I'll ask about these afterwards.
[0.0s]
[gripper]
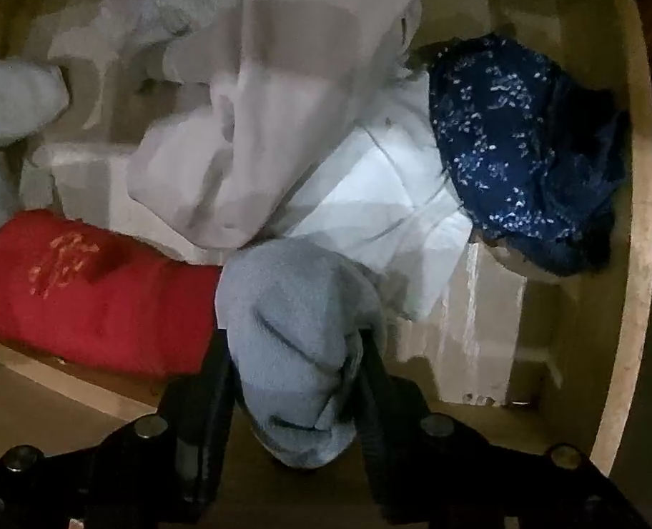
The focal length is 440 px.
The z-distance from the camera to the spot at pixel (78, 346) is 157 millimetres.
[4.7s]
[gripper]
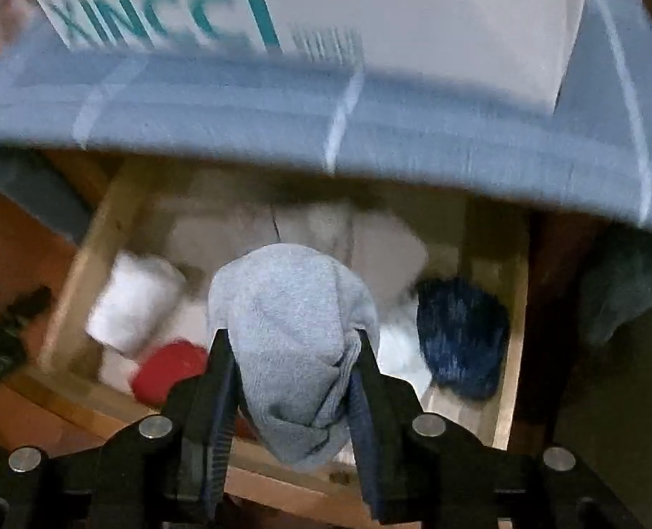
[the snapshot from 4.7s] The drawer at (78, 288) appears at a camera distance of 349 millimetres.
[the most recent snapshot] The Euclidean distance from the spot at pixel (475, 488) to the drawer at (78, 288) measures 377 millimetres.
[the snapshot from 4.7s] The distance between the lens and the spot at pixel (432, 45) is 158 millimetres.
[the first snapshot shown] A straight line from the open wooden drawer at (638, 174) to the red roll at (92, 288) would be 204 millimetres long.
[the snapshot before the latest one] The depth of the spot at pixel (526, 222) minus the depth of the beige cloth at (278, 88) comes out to 29 millimetres.
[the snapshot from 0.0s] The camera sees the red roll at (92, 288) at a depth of 160 millimetres.
